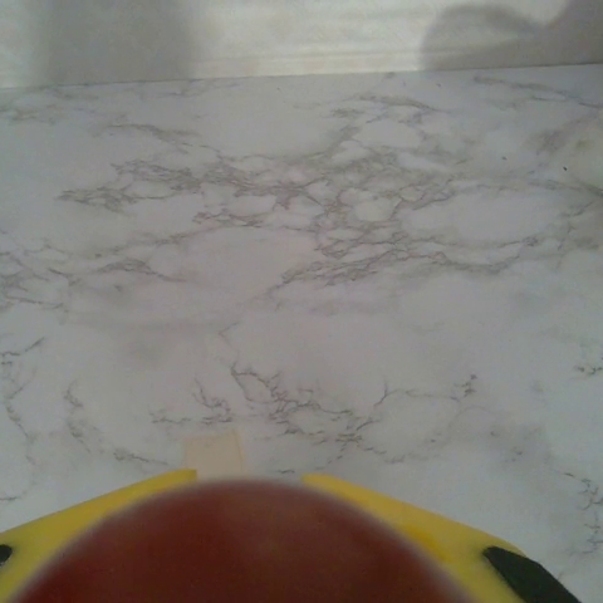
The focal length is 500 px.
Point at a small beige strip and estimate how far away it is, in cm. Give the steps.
Pixel: (214, 455)
Edge pixels: (184, 461), (241, 452)
Size in the image = √((241 - 184)² + (461 - 452)²) = 58 px
Actual size ≈ 3.2 cm
Distance = focal length × actual size / size in the image = 500 × 3.2 / 58 = 27.6 cm
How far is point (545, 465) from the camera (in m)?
0.266
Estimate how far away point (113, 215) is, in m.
0.389
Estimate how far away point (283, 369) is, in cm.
30.5
